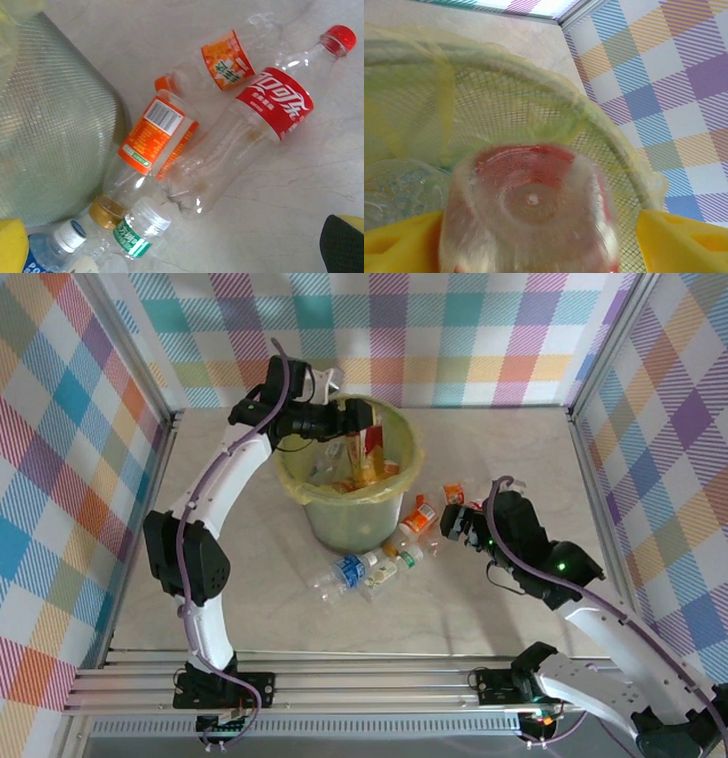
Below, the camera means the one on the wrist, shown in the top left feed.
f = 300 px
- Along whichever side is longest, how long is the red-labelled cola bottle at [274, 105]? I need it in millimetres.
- 254 mm
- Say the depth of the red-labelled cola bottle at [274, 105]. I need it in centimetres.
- 27.1 cm
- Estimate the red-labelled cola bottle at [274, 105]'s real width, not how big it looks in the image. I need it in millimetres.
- 58 mm
